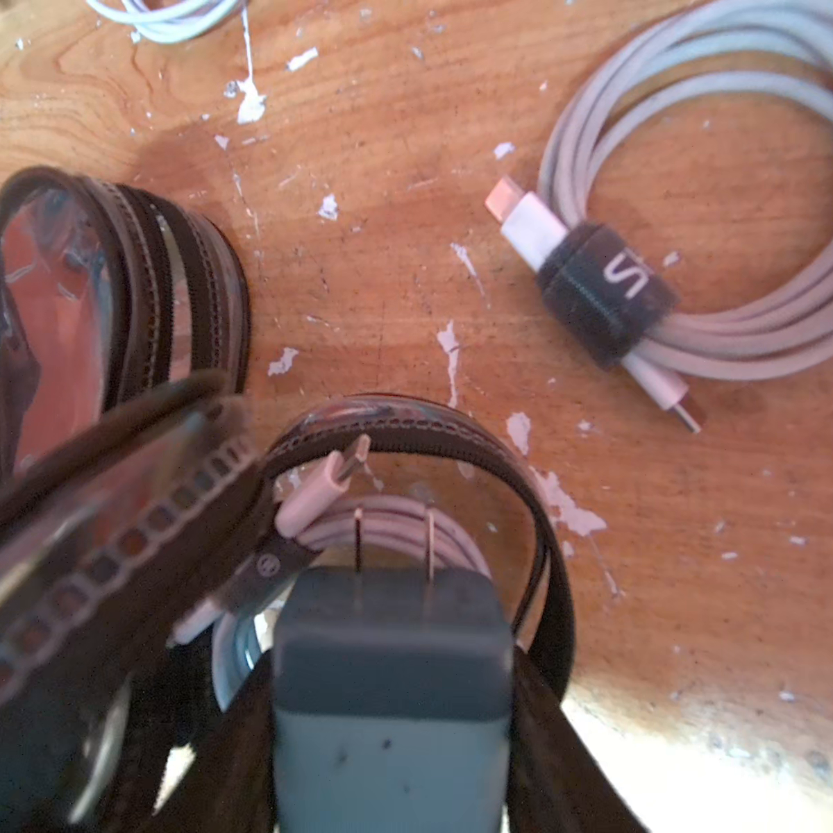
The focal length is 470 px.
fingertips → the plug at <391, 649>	29 millimetres.
